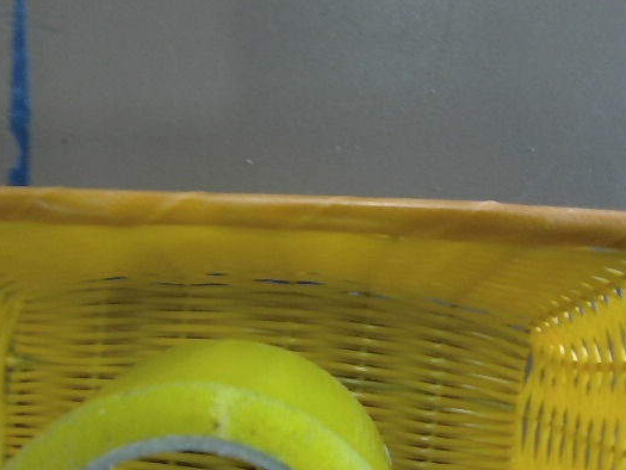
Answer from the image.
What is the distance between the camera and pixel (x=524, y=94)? around 22.8 cm
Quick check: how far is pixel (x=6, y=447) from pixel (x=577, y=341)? around 23.5 cm
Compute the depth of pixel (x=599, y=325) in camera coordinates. around 18.4 cm
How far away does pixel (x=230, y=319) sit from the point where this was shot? around 22.6 cm
